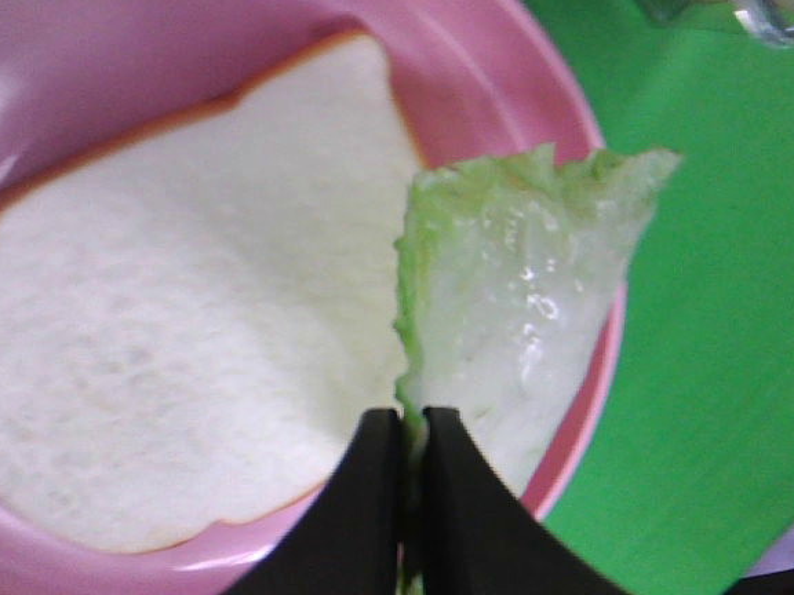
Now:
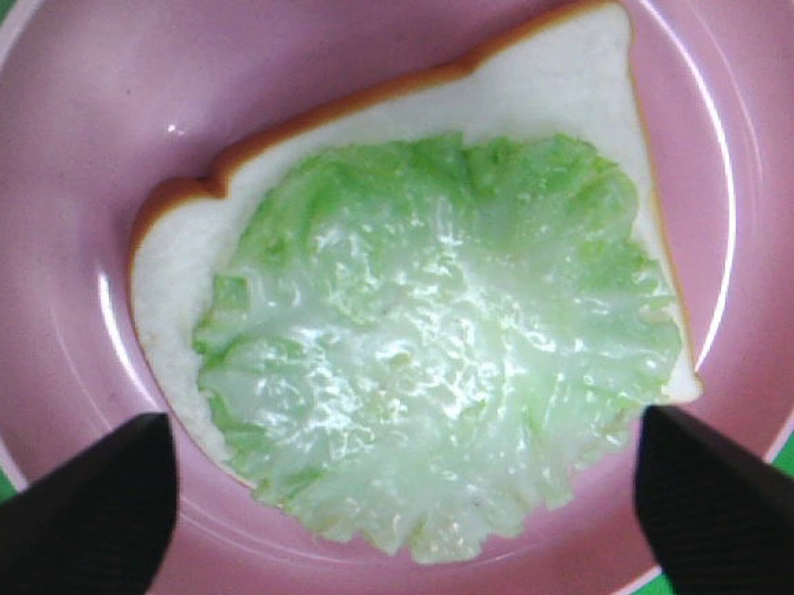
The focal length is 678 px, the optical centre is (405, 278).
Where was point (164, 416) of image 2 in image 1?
on the gripper
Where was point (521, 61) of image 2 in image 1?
[284, 92]
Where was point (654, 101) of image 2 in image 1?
[422, 121]
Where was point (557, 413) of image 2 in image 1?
hidden
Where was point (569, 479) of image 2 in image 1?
hidden
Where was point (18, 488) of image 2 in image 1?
out of view
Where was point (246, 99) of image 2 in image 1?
[9, 143]
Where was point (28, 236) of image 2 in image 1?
out of view
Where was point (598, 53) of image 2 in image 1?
[357, 81]
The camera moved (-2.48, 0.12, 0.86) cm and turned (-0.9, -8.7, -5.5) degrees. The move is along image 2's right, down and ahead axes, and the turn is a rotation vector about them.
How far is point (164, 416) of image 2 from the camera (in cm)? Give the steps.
Same point in image 1: it moves with the camera, so can't triangulate
Depth by eye: about 11.5 cm
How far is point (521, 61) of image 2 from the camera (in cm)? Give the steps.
Same point in image 1: (284, 92)
Lens distortion: small
Corrected for the turn = (284, 92) rotated by (0.9, 8.7, 5.5) degrees = (406, 77)
Shift in x = 406 - 521 = -115 px
Pixels from centre = 406 - 405 = 1 px
Depth = (focal length * move right - pixels from centre * move ahead) / shift = (678 * (-2.48) - 1 * 0.86) / (-115) = (-1681.44 - 0.86) / (-115) = -1682.3 / (-115) = 14.6 cm
